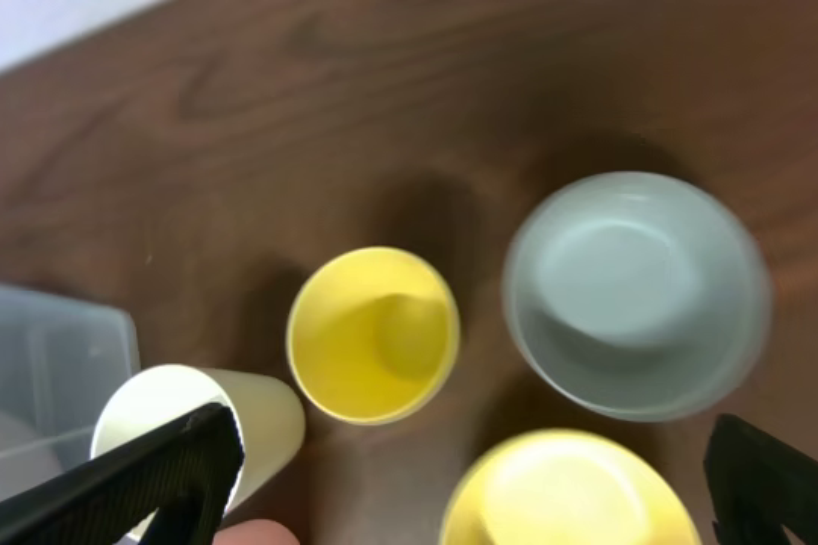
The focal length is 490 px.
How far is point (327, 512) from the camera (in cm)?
29.1
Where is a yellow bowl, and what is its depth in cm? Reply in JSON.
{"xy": [558, 489], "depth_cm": 27.2}
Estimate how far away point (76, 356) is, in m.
0.325
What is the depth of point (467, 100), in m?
0.319
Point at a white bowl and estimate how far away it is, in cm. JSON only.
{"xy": [636, 277], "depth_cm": 28.7}
